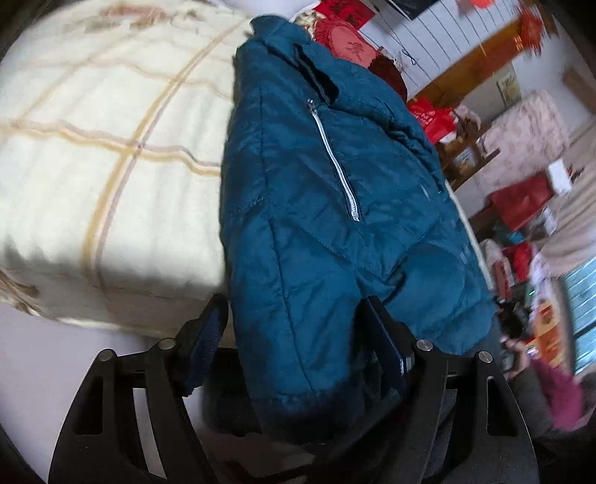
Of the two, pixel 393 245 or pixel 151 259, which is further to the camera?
pixel 393 245

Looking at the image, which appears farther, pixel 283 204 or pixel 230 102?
pixel 230 102

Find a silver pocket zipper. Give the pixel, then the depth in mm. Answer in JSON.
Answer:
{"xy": [335, 164], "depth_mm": 166}

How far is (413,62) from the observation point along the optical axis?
100.2 centimetres

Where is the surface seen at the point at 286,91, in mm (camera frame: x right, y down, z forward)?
(-8, -137, 175)

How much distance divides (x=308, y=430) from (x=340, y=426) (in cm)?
1.5

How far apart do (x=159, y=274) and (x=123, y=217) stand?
0.109ft

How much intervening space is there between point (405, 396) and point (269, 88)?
0.704ft

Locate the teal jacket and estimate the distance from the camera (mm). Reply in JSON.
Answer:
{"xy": [320, 209], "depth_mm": 120}

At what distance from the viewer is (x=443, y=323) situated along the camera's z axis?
120 mm

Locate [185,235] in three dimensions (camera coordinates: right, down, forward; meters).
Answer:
(-0.051, -0.004, 0.098)

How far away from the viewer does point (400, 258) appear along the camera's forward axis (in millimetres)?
142

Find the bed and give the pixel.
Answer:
[93,149]

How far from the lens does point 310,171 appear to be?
138 mm

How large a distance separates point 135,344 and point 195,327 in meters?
0.028

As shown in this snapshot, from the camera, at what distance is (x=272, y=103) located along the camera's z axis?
15.2cm

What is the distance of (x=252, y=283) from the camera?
0.089 m

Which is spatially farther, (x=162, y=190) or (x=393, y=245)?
(x=393, y=245)

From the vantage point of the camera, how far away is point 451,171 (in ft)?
4.342

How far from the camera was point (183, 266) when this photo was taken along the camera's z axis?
9.0cm
